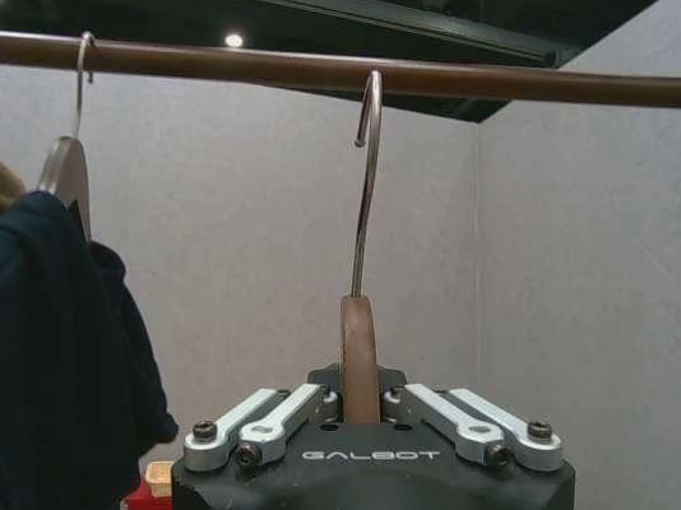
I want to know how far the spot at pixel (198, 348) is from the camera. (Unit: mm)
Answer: 987
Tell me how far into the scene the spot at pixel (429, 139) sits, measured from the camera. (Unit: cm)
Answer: 116.0
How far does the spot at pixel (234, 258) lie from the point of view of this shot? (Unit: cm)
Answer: 102.4
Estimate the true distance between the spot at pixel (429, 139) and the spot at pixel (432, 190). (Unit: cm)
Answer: 11.8
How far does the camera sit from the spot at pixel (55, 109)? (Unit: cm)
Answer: 102.5
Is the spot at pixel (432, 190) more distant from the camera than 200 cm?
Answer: no
